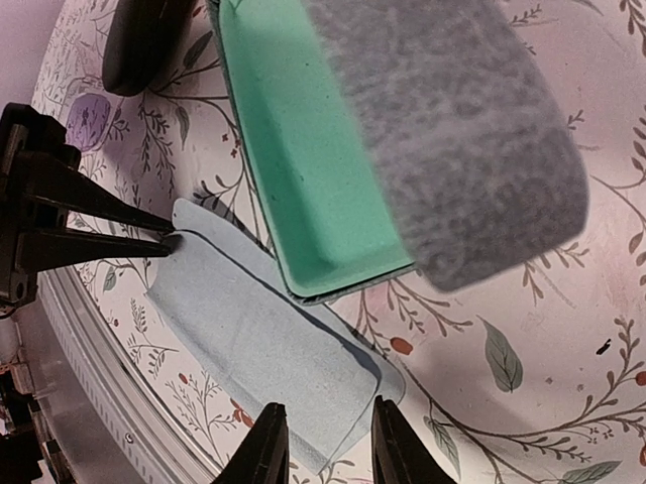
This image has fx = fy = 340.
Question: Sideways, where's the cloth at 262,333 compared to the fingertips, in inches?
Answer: Left 1.1in.

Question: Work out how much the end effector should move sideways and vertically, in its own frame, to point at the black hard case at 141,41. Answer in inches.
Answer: Left 4.0in, then up 4.8in.

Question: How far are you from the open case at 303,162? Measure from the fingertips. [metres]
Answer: 0.088m.

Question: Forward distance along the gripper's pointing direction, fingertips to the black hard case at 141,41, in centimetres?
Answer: 12.0cm.

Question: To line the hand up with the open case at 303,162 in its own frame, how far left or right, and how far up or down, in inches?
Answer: Left 0.4in, then up 2.3in.

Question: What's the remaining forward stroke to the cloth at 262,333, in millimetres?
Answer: 51mm.

